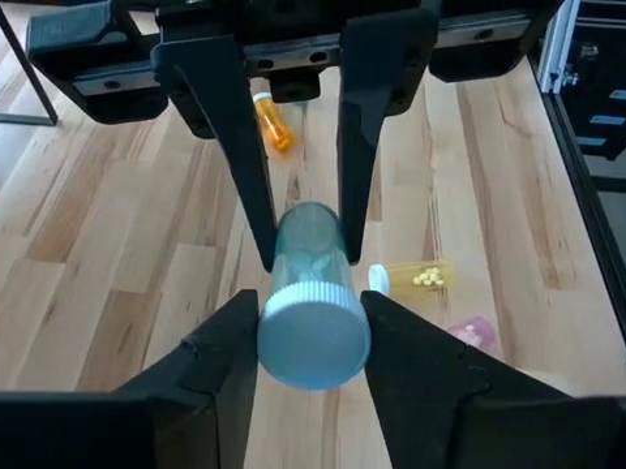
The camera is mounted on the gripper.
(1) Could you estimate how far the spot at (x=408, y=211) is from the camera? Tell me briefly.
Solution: About 0.388 meters.
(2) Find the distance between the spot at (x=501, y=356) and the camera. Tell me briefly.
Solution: I'd estimate 0.321 meters.
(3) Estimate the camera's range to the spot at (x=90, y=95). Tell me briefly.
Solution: Around 0.163 meters.
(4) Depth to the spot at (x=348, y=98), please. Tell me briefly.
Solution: It's about 0.137 meters away.
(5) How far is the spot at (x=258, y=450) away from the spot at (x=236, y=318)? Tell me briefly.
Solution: Around 0.227 meters, point to point.
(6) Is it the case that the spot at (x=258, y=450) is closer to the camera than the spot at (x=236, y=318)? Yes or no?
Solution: no
